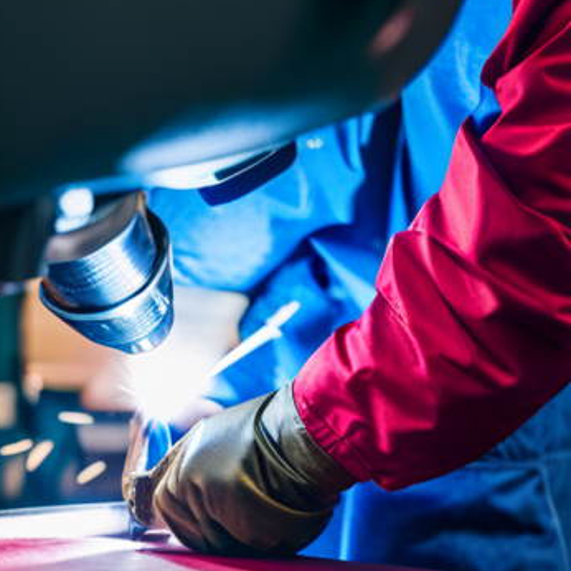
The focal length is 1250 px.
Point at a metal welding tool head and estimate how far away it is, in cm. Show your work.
Pixel: (113, 278)
Opposite edges: (113, 203), (116, 349)
Apparent size = sqrt((116 - 113)^2 + (349 - 203)^2) = 146 px
Physical size: about 11.9 cm
Distance from the camera = focal length * physical size / apparent size = 1250 * 11.9 / 146 = 101.9 cm
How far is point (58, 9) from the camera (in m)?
0.587
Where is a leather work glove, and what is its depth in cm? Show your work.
Pixel: (246, 482)
Opposite edges: (137, 507), (347, 471)
Apparent size = sqrt((347 - 137)^2 + (507 - 471)^2) = 213 px
Physical size: about 16.9 cm
Distance from the camera = focal length * physical size / apparent size = 1250 * 16.9 / 213 = 99.2 cm
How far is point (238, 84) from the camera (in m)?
0.602
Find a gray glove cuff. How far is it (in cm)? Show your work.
Pixel: (301, 451)
Opposite edges: (266, 400), (334, 504)
Apparent size = sqrt((334 - 266)^2 + (504 - 400)^2) = 124 px
Physical size: about 9.7 cm
Distance from the camera = focal length * physical size / apparent size = 1250 * 9.7 / 124 = 97.8 cm
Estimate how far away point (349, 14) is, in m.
0.606
